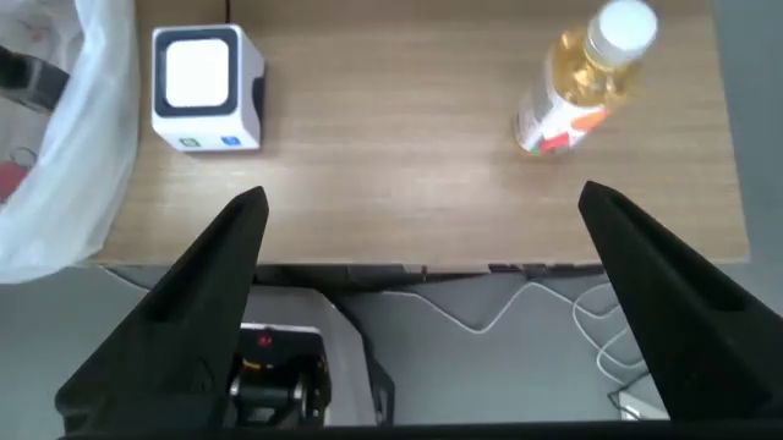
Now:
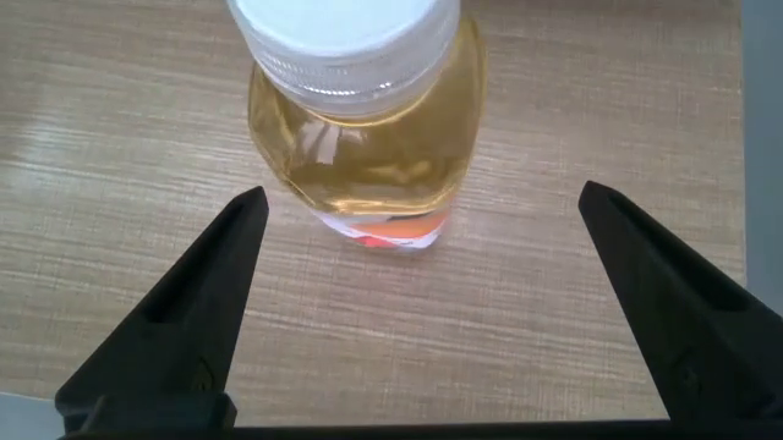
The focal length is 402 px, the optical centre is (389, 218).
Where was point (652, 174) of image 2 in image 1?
[664, 94]
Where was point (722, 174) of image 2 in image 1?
[700, 88]
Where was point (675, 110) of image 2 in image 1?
[671, 58]
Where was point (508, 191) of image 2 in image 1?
hidden
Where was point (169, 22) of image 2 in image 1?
[366, 46]
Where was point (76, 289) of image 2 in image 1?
[359, 206]
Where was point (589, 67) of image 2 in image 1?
hidden
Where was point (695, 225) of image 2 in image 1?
[691, 117]
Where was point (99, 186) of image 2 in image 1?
[353, 148]
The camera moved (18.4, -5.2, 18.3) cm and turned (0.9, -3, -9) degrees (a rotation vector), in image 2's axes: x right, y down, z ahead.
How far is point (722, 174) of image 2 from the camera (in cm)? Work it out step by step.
Match in image 1: (700, 88)
Lens distortion: small
Corrected for the turn = (700, 88) rotated by (-0.9, 3, 9) degrees = (751, 143)
Parallax in y = 143 − 174 = -31 px
Pixels from centre = 143 − 218 = -75 px
Depth = (focal length × move down − pixels from centre × move ahead) ÷ parallax = (402 × (-5.2) − (-75) × 18.3) ÷ (-31) = (-2090.4 − (-1372.5)) ÷ (-31) = -717.9 ÷ (-31) = 23.2 cm
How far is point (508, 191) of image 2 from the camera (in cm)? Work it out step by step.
Match in image 1: hidden, so can't triangulate
Estimated depth ≈ 23.8 cm
